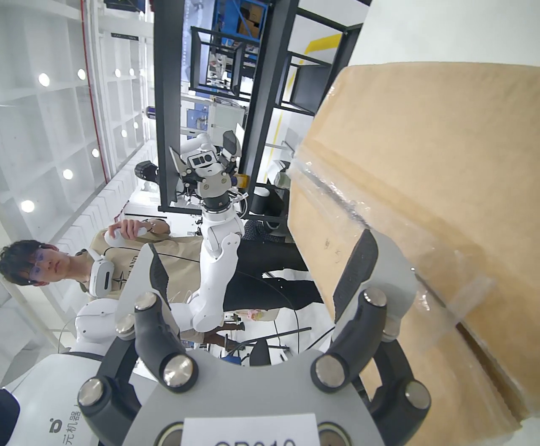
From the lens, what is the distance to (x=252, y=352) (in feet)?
4.766

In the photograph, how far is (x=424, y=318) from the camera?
13.5cm

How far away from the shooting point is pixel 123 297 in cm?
8.3

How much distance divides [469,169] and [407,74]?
0.094m

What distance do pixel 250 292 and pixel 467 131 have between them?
918 millimetres

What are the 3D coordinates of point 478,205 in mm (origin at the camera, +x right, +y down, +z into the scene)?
(122, -9, 112)

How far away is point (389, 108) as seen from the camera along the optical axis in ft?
0.566

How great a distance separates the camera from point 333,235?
0.246m

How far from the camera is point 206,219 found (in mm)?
480

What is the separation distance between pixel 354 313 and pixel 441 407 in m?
0.124

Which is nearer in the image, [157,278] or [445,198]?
[157,278]

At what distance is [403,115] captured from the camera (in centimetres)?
15.9

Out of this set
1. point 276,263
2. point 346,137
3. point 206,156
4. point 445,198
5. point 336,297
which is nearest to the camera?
point 336,297

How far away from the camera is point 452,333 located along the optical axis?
0.118m

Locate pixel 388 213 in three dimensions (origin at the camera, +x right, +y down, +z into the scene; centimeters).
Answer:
(10.1, -0.6, 17.0)

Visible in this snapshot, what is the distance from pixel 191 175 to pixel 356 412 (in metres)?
0.402

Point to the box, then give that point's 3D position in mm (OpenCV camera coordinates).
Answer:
(421, 169), at (112, -37, 146)

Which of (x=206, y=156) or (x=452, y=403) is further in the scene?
(x=206, y=156)
